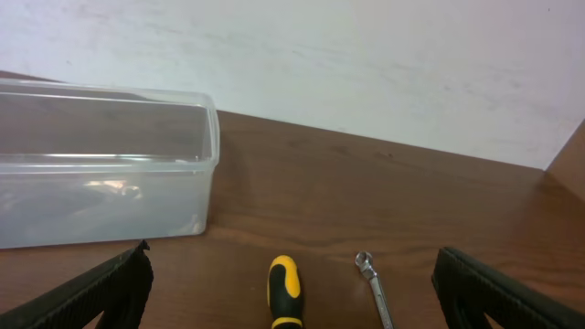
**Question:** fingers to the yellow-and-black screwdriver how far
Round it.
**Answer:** About 17 cm.

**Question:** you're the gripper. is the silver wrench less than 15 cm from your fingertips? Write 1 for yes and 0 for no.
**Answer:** 0

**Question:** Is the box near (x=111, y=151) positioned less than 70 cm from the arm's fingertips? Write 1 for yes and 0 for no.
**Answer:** 1

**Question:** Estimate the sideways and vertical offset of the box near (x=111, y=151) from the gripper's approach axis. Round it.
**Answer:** Left: 24 cm, then down: 8 cm.

